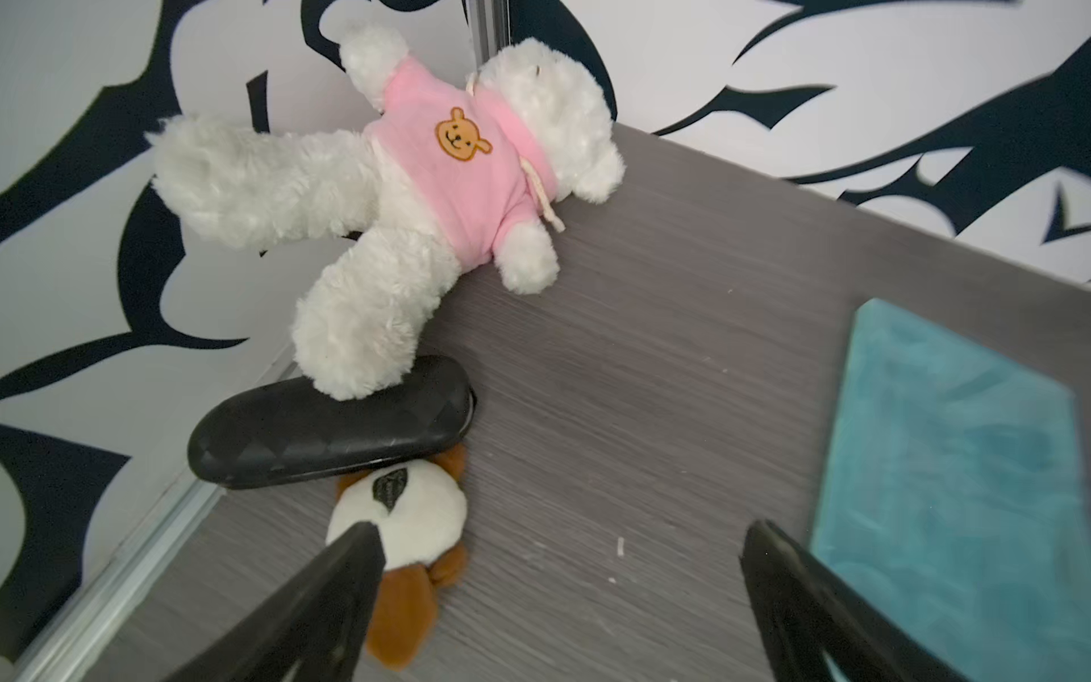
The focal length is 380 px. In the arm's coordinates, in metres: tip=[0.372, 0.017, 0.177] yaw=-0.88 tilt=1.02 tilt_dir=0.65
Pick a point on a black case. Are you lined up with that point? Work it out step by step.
Black case: pixel (330, 431)
Spot straight below the gripper: (531, 566)
Offset right in the image ≈ -0.117 m
Offset up in the image ≈ 0.062 m
Image right, in the arm's axes = (cos(yaw), sin(yaw)) = (cos(-0.88), sin(-0.88)) = (0.637, -0.771)
Image up, in the arm's axes = (-sin(yaw), cos(yaw)) = (0.771, 0.637)
Move = offset right × image right + offset up × image up = -0.117 × (0.637, -0.771) + 0.062 × (0.771, 0.637) = (-0.027, 0.130) m
Goal = tip + move = (0.372, 0.017) + (-0.027, 0.130) = (0.345, 0.147) m
Length of the move = √((-0.027)² + 0.130²) = 0.133 m
Lined up (within 0.02 m)? 0.133 ≥ 0.02, so no
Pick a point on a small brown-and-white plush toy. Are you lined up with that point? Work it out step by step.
Small brown-and-white plush toy: pixel (407, 531)
Spot straight below the gripper: (531, 566)
Offset right in the image ≈ -0.068 m
Offset up in the image ≈ 0.015 m
Image right, in the arm's axes = (cos(yaw), sin(yaw)) = (cos(-0.88), sin(-0.88)) = (0.637, -0.771)
Image up, in the arm's axes = (-sin(yaw), cos(yaw)) = (0.771, 0.637)
Move = offset right × image right + offset up × image up = -0.068 × (0.637, -0.771) + 0.015 × (0.771, 0.637) = (-0.032, 0.062) m
Goal = tip + move = (0.372, 0.017) + (-0.032, 0.062) = (0.340, 0.079) m
Length of the move = √((-0.032)² + 0.062²) = 0.070 m
Lined up (within 0.02 m)? 0.070 ≥ 0.02, so no
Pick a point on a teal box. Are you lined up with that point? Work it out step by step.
Teal box: pixel (945, 473)
Spot straight below the gripper: (531, 566)
Offset right in the image ≈ 0.292 m
Offset up in the image ≈ 0.054 m
Image right, in the arm's axes = (cos(yaw), sin(yaw)) = (cos(-0.88), sin(-0.88)) = (0.637, -0.771)
Image up, in the arm's axes = (-sin(yaw), cos(yaw)) = (0.771, 0.637)
Move = offset right × image right + offset up × image up = 0.292 × (0.637, -0.771) + 0.054 × (0.771, 0.637) = (0.228, -0.191) m
Goal = tip + move = (0.372, 0.017) + (0.228, -0.191) = (0.600, -0.174) m
Length of the move = √(0.228² + (-0.191)²) = 0.297 m
Lined up (within 0.02 m)? 0.297 ≥ 0.02, so no
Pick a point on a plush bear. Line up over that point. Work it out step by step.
Plush bear: pixel (414, 176)
Spot straight below the gripper: (531, 566)
Offset right in the image ≈ -0.087 m
Offset up in the image ≈ 0.211 m
Image right, in the arm's axes = (cos(yaw), sin(yaw)) = (cos(-0.88), sin(-0.88)) = (0.637, -0.771)
Image up, in the arm's axes = (-sin(yaw), cos(yaw)) = (0.771, 0.637)
Move = offset right × image right + offset up × image up = -0.087 × (0.637, -0.771) + 0.211 × (0.771, 0.637) = (0.107, 0.201) m
Goal = tip + move = (0.372, 0.017) + (0.107, 0.201) = (0.479, 0.218) m
Length of the move = √(0.107² + 0.201²) = 0.228 m
Already lined up (within 0.02 m)? 0.228 ≥ 0.02, so no
